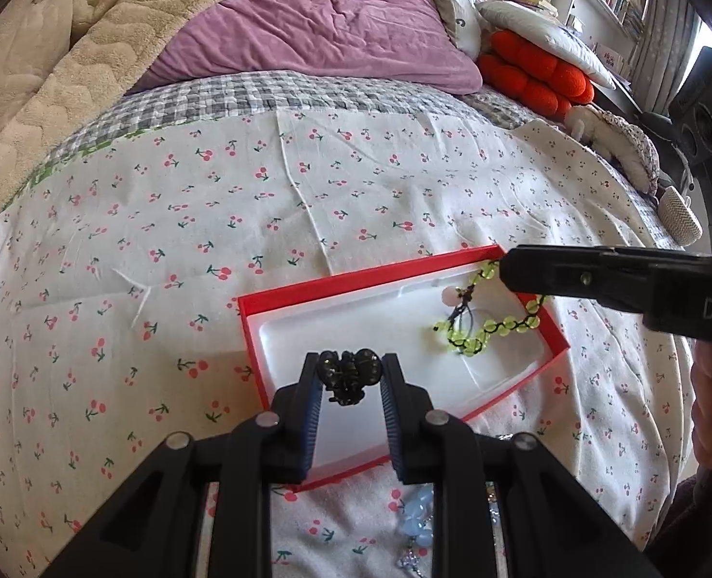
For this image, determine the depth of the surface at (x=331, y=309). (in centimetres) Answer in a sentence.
The depth of the surface at (x=331, y=309) is 15.8 cm.
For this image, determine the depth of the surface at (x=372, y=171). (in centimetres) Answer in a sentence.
The depth of the surface at (x=372, y=171) is 31.4 cm.
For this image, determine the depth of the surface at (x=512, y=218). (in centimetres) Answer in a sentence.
The depth of the surface at (x=512, y=218) is 31.9 cm.
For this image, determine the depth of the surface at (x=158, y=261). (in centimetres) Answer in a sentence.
The depth of the surface at (x=158, y=261) is 18.7 cm.
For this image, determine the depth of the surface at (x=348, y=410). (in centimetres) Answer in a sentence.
The depth of the surface at (x=348, y=410) is 13.2 cm.
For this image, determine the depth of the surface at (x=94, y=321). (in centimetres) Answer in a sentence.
The depth of the surface at (x=94, y=321) is 14.9 cm.
